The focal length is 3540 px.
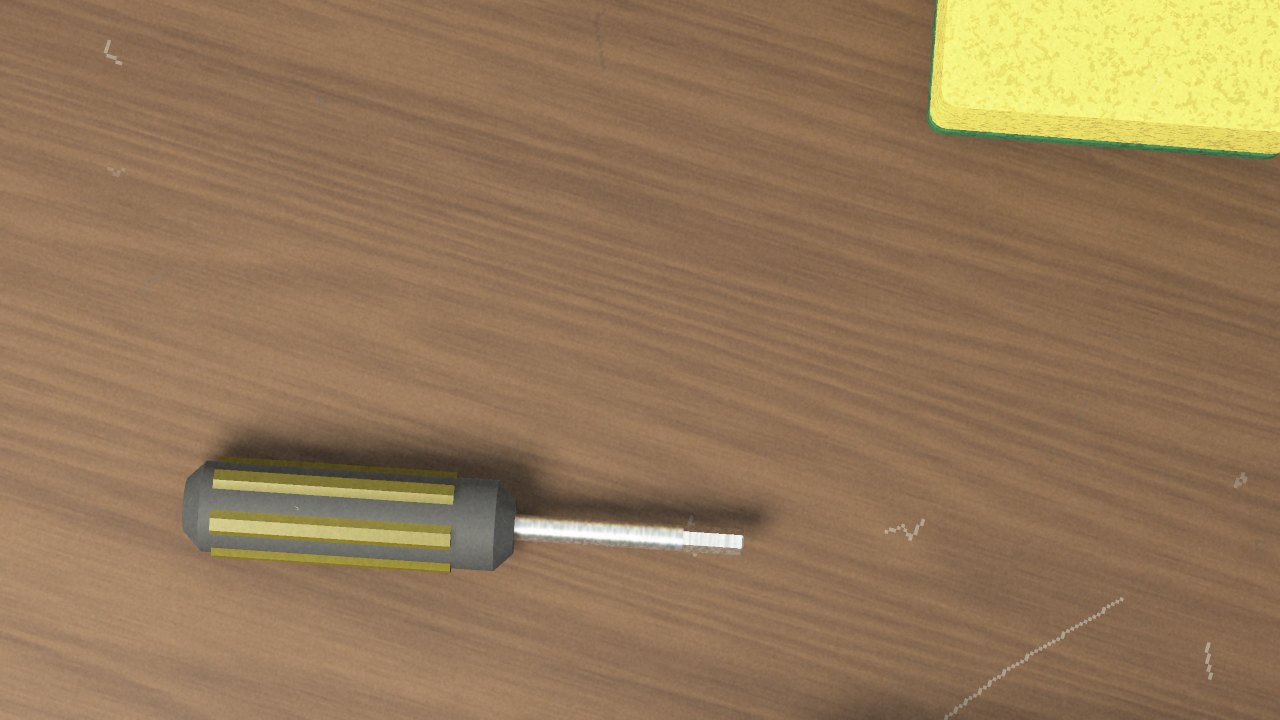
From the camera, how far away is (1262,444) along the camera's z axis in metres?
0.59

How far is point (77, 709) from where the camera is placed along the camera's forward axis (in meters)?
0.59

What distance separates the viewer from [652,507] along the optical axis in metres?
0.59

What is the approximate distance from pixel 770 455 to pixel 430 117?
0.08 metres

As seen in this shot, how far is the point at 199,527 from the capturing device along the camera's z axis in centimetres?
57.7

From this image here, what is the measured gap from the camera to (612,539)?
581 mm

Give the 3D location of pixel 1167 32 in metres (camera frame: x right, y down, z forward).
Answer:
(0.084, -0.052, 0.564)

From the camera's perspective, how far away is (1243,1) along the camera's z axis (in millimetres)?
565

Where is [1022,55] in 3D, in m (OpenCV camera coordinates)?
(0.061, -0.049, 0.564)

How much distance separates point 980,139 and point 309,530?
0.13 metres

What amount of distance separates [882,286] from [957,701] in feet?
0.23

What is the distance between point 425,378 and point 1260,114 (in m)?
0.14

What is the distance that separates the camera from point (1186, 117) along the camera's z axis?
564 mm

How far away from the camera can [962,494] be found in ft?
1.94

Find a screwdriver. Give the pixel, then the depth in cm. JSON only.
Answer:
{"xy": [393, 518], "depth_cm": 57.6}
